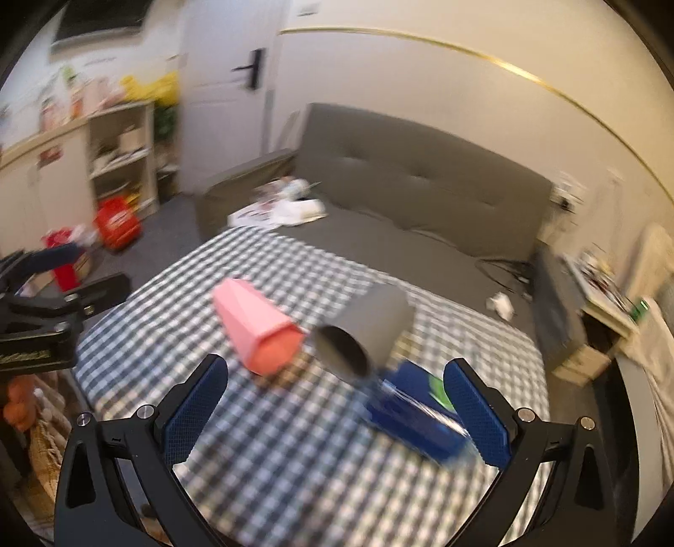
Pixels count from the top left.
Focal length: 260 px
Ranked by vertical place in the image, with rank 1 nearest the top edge, which of the grey cup or the blue bottle at (415, 415) has the lower-numbered rank?
Options: the blue bottle | the grey cup
-> the grey cup
After turning the picture upside down, would the grey cup end up nearer the bottom edge than the blue bottle at (415, 415)?
Options: no | yes
-> yes
